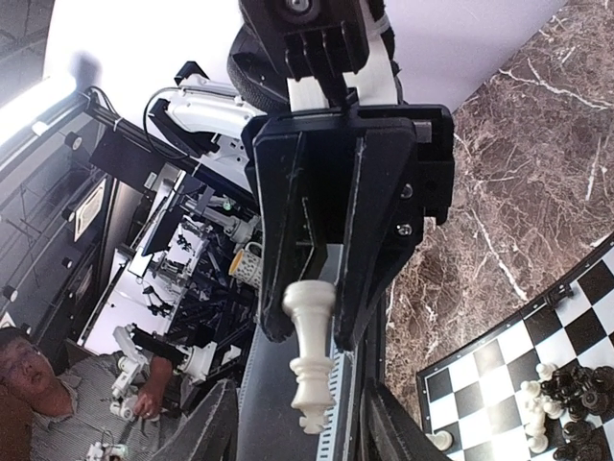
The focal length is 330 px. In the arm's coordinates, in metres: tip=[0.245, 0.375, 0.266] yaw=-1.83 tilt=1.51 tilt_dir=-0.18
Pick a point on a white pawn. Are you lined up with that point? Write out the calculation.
White pawn: at (538, 444)
Going straight down, the gripper lands at: (543, 451)
Error right in the picture: about -0.002 m
Error up in the picture: about 0.008 m
Picture right, in the arm's axes = (cos(yaw), sin(yaw)) = (cos(-1.83), sin(-1.83)) = (-0.256, -0.967)
Picture up, in the arm's axes = (-sin(yaw), cos(yaw)) = (0.967, -0.256)
Move = error right * picture right + error up * picture up = -0.002 * (-0.256, -0.967) + 0.008 * (0.967, -0.256) = (0.008, 0.000) m
Goal = tip + move = (0.245, 0.375) + (0.008, 0.000) = (0.253, 0.375) m
Length of the move = sqrt(0.008^2 + 0.000^2) = 0.008 m
Lined up (within 0.02 m)? 0.008 < 0.02, so yes
